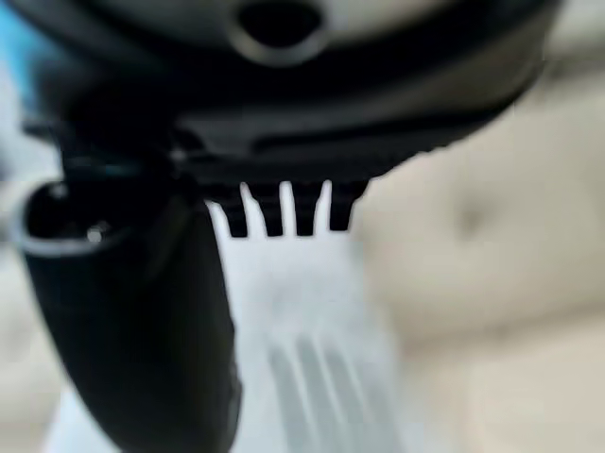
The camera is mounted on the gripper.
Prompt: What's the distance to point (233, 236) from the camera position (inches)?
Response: Around 4.9 in.

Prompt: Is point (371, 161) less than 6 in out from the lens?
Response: yes

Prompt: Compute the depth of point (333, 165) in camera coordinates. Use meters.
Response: Roughly 0.063 m.

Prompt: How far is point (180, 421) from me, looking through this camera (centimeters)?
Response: I'd estimate 5.8 cm.

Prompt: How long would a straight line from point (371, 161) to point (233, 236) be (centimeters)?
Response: Just about 7.9 cm.

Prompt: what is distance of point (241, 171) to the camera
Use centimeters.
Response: 6.1 cm.

